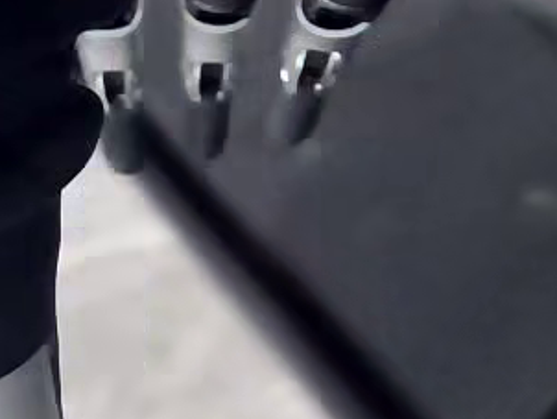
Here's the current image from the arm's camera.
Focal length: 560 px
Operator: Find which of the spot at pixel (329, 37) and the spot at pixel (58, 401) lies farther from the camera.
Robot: the spot at pixel (329, 37)
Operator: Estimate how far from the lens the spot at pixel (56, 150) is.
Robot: 6.3 cm
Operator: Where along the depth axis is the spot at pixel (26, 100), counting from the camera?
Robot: 5.8 cm
